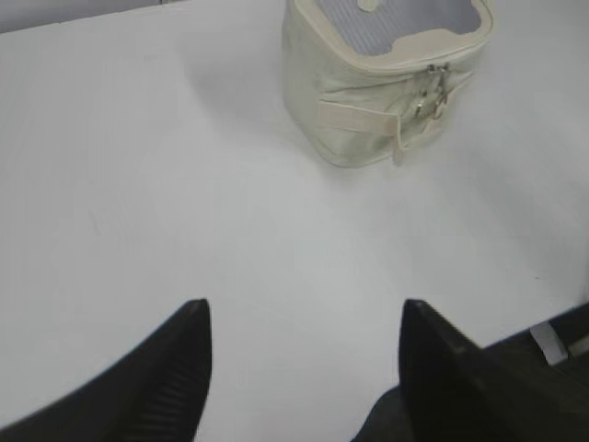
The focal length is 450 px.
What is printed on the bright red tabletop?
The tabletop is white, not red, and nothing is printed on it.
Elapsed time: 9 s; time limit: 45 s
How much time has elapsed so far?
9 seconds have elapsed so far.
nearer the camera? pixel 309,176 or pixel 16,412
Pixel 16,412
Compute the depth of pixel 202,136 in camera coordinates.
About 20.1 inches
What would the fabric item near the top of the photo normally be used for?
Holding and carrying small items
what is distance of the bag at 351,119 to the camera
About 16.9 inches
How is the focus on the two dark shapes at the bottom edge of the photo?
Blurry, out of focus
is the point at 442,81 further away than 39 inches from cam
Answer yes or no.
No
